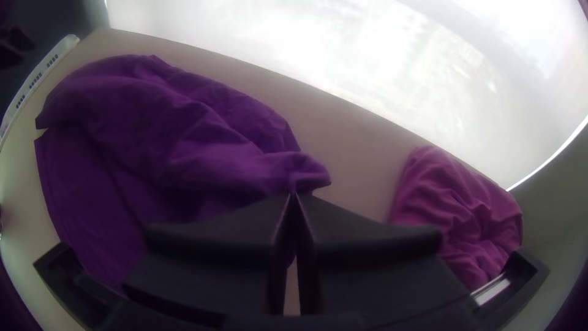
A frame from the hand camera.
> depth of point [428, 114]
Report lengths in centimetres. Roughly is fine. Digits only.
45
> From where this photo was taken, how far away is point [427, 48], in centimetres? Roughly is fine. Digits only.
37
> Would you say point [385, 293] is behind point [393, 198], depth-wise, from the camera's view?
No
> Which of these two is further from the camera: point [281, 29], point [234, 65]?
point [281, 29]
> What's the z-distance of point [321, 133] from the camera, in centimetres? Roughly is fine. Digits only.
26
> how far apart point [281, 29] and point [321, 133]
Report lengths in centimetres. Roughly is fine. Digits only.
34
